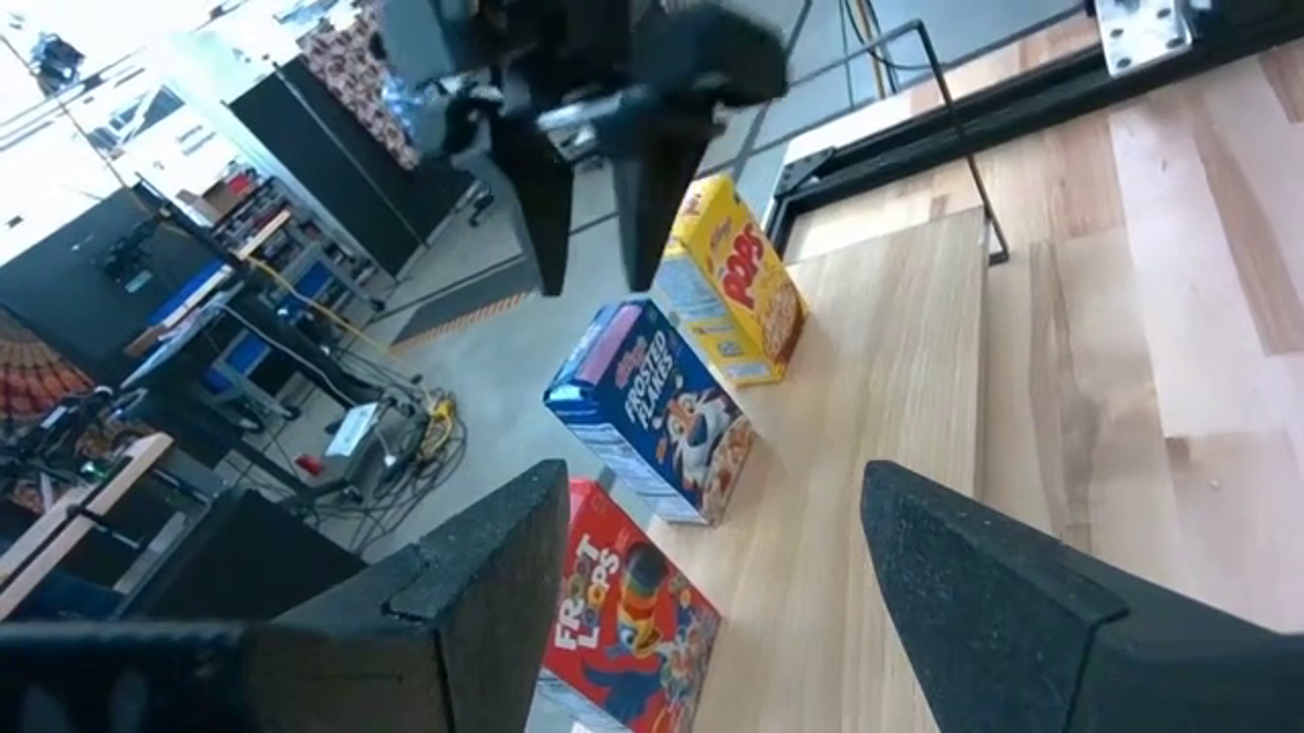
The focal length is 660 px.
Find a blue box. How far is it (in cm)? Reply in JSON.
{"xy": [653, 416], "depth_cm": 35.5}
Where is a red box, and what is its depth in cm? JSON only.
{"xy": [622, 632], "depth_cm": 28.0}
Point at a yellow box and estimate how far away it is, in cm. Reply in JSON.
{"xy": [734, 288], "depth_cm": 41.1}
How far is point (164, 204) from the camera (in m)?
2.608
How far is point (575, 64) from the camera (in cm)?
26.5
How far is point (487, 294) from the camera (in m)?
3.891
